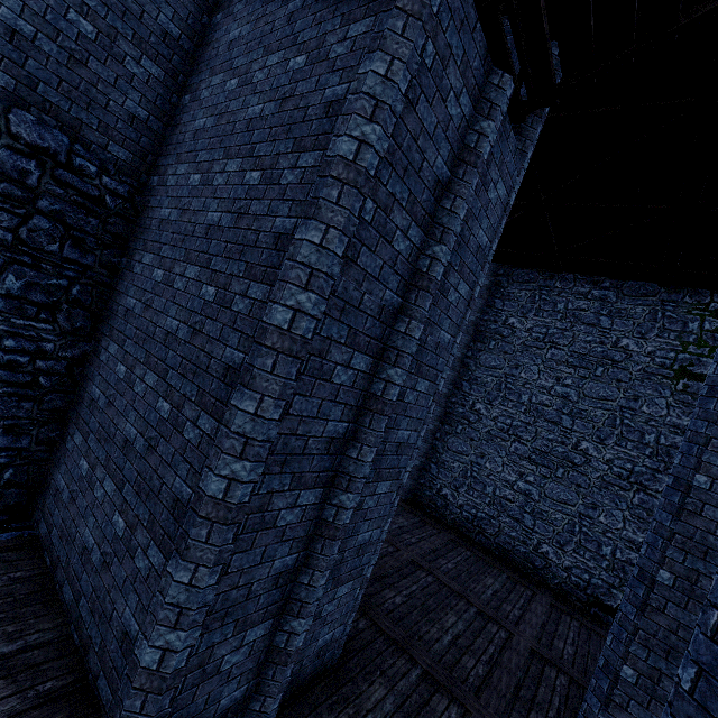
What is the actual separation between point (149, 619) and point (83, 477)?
10.2 feet

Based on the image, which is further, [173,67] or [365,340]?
[173,67]

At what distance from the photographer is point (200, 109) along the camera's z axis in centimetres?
573

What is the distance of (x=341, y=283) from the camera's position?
10.5 ft

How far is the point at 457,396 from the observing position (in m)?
13.9

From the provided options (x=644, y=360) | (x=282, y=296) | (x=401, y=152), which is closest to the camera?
(x=282, y=296)

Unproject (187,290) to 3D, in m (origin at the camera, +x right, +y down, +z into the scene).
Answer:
(-2.22, -0.89, 4.66)

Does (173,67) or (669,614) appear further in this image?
(173,67)

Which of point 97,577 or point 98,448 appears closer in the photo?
point 97,577

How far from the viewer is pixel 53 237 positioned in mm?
5406

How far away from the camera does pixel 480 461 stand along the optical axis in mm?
12906

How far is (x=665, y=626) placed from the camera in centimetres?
512

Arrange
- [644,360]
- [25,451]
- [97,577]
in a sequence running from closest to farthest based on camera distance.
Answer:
1. [97,577]
2. [25,451]
3. [644,360]

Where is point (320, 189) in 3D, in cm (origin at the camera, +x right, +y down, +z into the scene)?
(-32, -142, 301)

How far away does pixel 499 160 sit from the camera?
4.79m

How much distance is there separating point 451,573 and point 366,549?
19.0 ft

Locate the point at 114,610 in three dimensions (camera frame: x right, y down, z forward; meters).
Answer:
(-2.71, 2.80, 3.99)

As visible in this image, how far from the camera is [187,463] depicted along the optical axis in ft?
12.6

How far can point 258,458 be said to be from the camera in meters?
3.04

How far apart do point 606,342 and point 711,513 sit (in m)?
7.57

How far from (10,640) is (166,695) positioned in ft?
8.51

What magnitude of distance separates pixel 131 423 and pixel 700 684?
5.81 m

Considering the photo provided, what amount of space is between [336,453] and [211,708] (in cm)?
271
